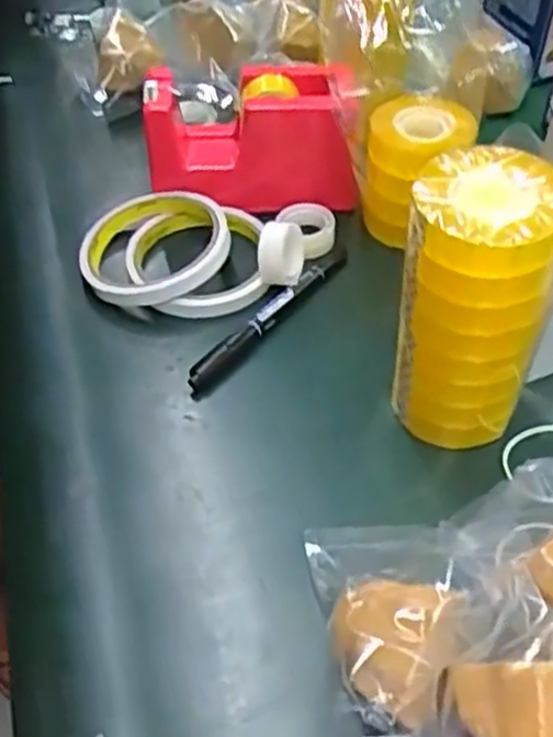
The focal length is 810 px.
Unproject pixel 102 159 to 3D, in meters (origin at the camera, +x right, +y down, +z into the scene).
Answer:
(-0.136, -0.163, 0.653)

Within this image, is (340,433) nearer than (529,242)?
No

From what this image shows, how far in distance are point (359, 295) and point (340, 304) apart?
0.043ft

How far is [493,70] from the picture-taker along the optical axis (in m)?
0.58

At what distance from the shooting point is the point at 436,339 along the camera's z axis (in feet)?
1.19

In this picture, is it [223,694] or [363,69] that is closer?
[223,694]

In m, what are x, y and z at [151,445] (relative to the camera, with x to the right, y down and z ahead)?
(-0.064, 0.040, 0.418)

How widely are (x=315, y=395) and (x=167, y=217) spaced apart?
0.493 ft

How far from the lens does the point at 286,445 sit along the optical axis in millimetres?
434

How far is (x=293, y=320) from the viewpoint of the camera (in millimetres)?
467

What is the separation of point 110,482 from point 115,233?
0.17 meters

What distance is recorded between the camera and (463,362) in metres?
0.37

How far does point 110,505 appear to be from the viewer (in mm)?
397

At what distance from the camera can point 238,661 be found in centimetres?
34.1

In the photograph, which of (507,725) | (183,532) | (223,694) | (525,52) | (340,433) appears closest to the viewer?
(507,725)

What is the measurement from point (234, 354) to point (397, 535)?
0.15 m

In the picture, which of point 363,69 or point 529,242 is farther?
point 363,69

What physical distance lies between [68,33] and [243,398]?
37.5cm

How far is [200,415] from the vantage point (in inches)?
17.04

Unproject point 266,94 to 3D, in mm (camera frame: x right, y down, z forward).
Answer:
(-6, -157, 478)

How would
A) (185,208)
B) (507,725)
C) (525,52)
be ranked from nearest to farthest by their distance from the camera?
1. (507,725)
2. (185,208)
3. (525,52)

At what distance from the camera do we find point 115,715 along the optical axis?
32.7 cm

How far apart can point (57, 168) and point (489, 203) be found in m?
0.47
